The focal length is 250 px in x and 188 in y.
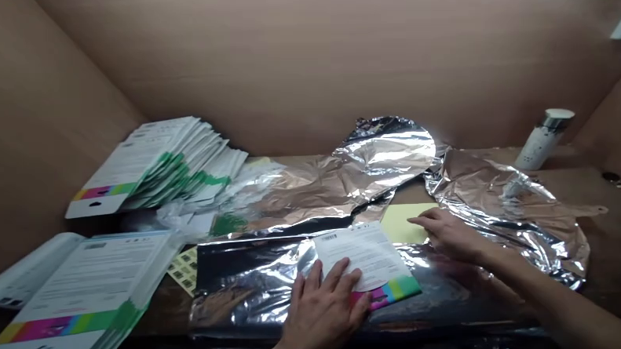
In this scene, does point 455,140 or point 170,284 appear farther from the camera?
point 455,140

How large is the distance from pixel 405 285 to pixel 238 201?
17.86 inches

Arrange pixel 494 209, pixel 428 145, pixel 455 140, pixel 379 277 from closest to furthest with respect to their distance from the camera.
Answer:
pixel 379 277 → pixel 494 209 → pixel 428 145 → pixel 455 140

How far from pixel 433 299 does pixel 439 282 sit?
37 mm

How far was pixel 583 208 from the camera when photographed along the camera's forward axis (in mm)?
376

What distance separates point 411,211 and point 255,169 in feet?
1.40

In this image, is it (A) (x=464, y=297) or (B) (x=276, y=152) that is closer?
(A) (x=464, y=297)

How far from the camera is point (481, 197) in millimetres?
476

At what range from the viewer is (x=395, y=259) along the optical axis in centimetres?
39.3

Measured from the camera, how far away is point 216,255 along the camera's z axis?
1.606 feet

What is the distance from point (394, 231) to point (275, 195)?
320 mm

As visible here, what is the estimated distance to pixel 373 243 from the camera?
17.03 inches

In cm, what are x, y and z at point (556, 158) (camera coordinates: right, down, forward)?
(65.7, -6.9, 52.3)

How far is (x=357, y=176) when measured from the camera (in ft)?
2.03

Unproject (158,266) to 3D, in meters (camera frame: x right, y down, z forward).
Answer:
(-0.253, 0.215, 0.503)

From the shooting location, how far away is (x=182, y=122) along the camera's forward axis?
70.0 cm

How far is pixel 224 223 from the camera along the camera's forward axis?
585mm

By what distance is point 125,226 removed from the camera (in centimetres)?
63.4

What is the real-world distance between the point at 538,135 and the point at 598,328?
508mm

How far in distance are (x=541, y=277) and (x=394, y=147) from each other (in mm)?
516

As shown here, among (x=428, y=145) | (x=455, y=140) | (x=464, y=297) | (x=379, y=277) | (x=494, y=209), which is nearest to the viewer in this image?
(x=464, y=297)

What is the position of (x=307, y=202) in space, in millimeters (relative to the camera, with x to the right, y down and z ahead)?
(-4, 86, 580)

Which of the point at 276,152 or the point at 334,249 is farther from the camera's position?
the point at 276,152
